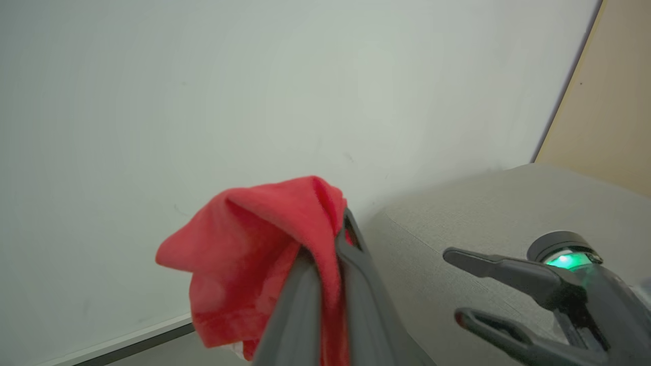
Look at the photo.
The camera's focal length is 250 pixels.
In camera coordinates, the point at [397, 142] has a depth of 30 in.
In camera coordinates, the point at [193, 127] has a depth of 18 in.
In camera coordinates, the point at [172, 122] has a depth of 17 in.
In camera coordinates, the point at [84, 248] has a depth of 17 in.
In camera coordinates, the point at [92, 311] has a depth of 19 in.
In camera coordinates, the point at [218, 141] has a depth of 19 in.
